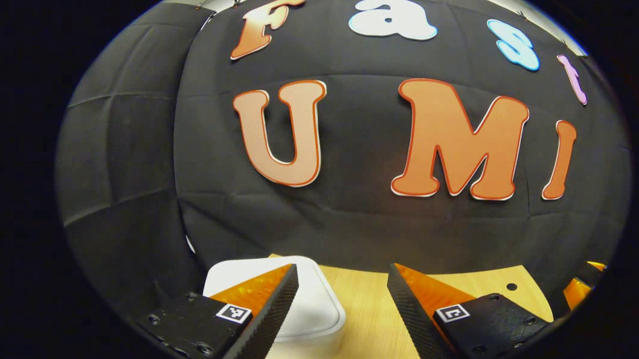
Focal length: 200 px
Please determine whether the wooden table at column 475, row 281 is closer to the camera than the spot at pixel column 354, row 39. No
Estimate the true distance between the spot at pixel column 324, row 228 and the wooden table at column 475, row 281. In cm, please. It's about 58.8 centimetres.
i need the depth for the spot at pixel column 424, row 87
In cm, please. 33.3 centimetres or so.
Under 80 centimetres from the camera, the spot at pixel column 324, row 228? Yes
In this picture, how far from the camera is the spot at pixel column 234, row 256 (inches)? Somewhere near 28.1 inches.
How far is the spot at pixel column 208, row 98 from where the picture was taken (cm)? Approximately 55.8 centimetres.
